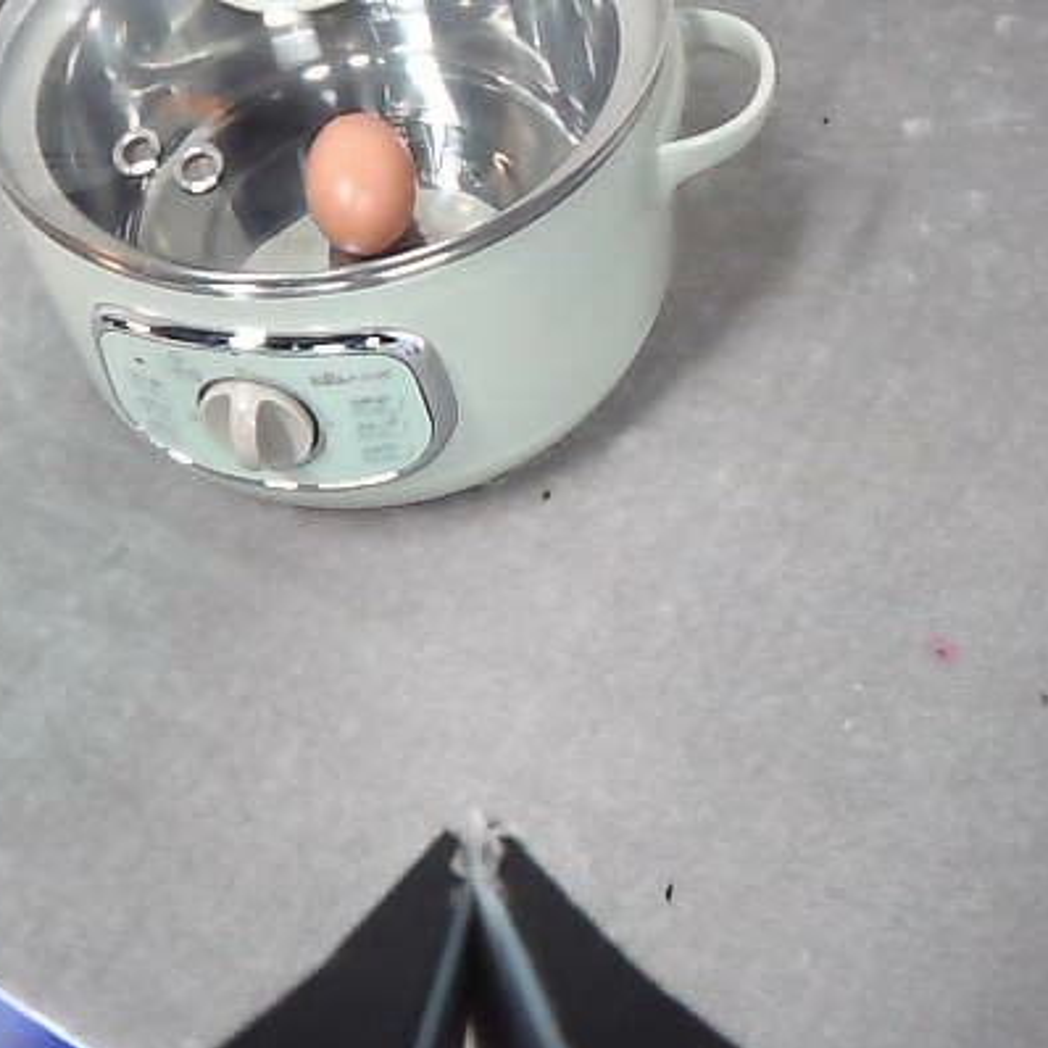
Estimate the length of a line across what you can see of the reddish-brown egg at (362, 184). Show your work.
True size ≈ 4.3 cm
Endpoints: (306, 198), (417, 172)
Apparent size = √((417 - 306)² + (198 - 172)²) = 114 px
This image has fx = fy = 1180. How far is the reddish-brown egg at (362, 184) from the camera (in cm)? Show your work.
Distance from the camera = focal length × true size / apparent size = 1180 × 4.3 / 114 = 44.5 cm
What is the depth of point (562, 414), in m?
0.44
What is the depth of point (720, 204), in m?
0.53
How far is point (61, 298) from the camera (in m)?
0.40
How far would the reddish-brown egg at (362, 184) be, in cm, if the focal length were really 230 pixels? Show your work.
Distance from the camera = focal length × true size / apparent size = 230 × 4.3 / 114 = 8.7 cm
